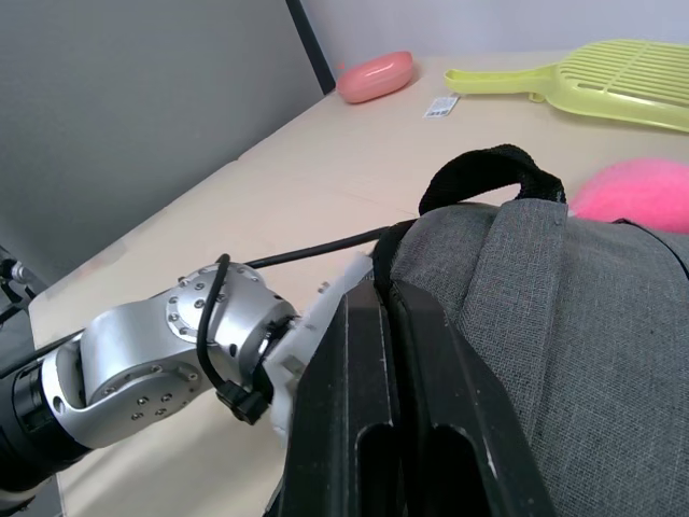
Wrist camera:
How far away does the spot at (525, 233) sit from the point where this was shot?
About 11.4 centimetres
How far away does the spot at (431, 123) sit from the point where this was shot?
About 55.5 centimetres
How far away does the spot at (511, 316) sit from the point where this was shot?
About 9.6 centimetres
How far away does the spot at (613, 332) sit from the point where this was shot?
About 10.0 centimetres
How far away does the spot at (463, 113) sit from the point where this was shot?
About 54.7 centimetres
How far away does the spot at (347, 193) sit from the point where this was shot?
About 49.5 centimetres
